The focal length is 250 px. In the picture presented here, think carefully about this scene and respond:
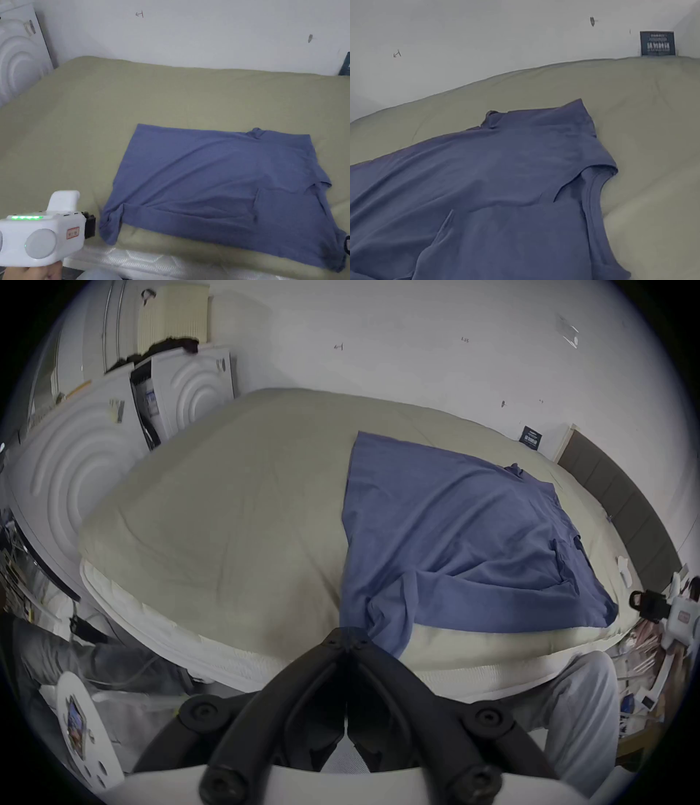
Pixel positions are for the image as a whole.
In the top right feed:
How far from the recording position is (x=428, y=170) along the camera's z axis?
0.424m

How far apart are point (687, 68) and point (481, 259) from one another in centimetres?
89.4

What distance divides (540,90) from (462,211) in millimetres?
508

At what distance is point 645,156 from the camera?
33.9cm

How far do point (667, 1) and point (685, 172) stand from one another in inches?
42.85

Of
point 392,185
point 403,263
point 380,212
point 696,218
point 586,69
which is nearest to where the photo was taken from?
point 696,218

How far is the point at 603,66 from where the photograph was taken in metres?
0.896

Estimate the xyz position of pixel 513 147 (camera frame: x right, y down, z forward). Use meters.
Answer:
(-0.020, 0.013, 0.429)

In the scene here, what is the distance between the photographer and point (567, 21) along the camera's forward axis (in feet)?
3.554

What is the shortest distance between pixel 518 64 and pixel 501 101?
0.545m

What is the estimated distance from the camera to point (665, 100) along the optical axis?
51.2 cm

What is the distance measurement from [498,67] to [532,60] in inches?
6.46

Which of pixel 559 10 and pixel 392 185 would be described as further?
pixel 559 10

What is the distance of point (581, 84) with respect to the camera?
0.712 m

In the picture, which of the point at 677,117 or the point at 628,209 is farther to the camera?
the point at 677,117

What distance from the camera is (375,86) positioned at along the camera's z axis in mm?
1293

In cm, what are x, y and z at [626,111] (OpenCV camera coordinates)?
(20.8, -6.8, 48.9)

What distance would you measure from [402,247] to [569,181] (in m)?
0.239

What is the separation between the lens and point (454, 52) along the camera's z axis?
3.910 feet

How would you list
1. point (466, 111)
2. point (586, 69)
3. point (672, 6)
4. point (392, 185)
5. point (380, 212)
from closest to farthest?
point (380, 212)
point (392, 185)
point (466, 111)
point (586, 69)
point (672, 6)

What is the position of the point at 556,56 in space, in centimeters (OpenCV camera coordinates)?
(14.0, -40.8, 116.1)

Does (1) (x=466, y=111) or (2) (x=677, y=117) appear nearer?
(2) (x=677, y=117)

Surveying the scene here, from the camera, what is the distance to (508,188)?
334mm
